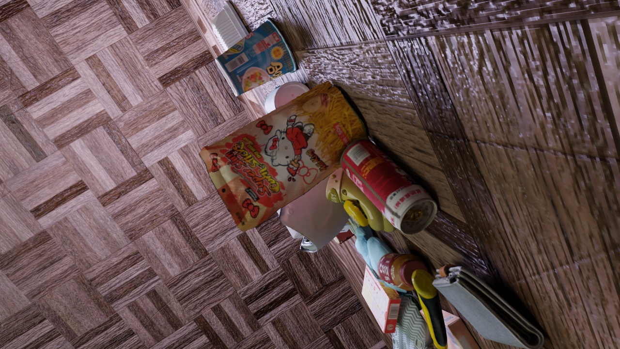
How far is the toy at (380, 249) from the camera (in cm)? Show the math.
Edge pixels: (358, 226), (404, 292)
Real span ≈ 16.5 cm
Apparent span = √((404 − 358)² + (292 − 226)²) = 80 px
Focal length ≈ 440 px
Distance from the camera = focal length × real span / apparent span = 440 × 16.5 / 80 = 90.8 cm
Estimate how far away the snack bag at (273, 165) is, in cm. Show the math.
Edge pixels: (218, 193), (359, 115)
Real span ≈ 21.3 cm
Apparent span = √((359 − 218)² + (193 − 115)²) = 161 px
Distance from the camera = focal length × real span / apparent span = 440 × 21.3 / 161 = 58.2 cm
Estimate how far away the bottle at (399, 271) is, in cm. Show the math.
Edge pixels: (377, 271), (427, 271)
Real span ≈ 8.4 cm
Apparent span = 427 − 377 = 50 px
Distance from the camera = focal length × real span / apparent span = 440 × 8.4 / 50 = 73.9 cm
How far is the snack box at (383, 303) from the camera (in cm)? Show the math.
Edge pixels: (365, 268), (396, 324)
Real span ≈ 13.6 cm
Apparent span = √((396 − 365)² + (324 − 268)²) = 64 px
Distance from the camera = focal length × real span / apparent span = 440 × 13.6 / 64 = 93.5 cm
